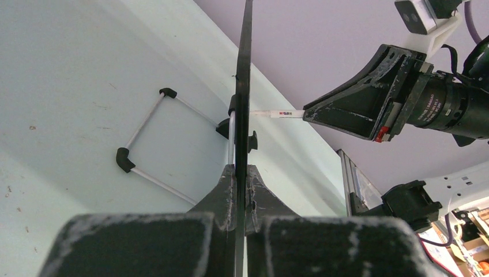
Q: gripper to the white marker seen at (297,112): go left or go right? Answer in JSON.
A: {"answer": "right"}
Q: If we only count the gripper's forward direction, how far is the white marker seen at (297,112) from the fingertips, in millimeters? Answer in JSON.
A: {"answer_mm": 143}
